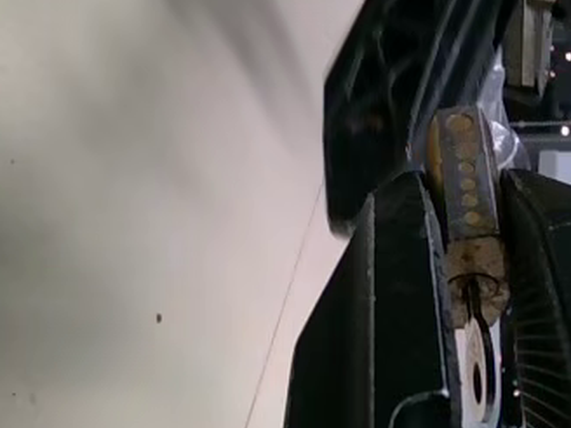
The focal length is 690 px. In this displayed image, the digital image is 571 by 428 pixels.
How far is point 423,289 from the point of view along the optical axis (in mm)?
69

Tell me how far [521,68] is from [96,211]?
0.409ft

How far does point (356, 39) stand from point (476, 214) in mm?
55

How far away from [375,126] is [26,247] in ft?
0.328

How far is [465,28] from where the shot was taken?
132 millimetres

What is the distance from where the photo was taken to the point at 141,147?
0.722ft

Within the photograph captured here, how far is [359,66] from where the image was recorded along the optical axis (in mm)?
128

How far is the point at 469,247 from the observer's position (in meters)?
0.087

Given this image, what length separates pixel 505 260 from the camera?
0.280 feet

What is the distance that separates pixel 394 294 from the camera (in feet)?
0.224

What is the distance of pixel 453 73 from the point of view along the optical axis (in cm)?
13.0

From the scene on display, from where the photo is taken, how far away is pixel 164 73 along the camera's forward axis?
0.752 feet

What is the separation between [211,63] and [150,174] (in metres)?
0.054

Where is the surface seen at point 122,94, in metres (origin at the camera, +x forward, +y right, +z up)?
(0.211, -0.048, 0.036)

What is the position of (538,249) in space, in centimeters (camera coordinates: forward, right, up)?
(7.2, 2.7, -0.4)

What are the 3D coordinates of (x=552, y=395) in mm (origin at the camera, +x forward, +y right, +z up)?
(64, 26, -18)

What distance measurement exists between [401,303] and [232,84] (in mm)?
213

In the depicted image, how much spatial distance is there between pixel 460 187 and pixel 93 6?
144mm
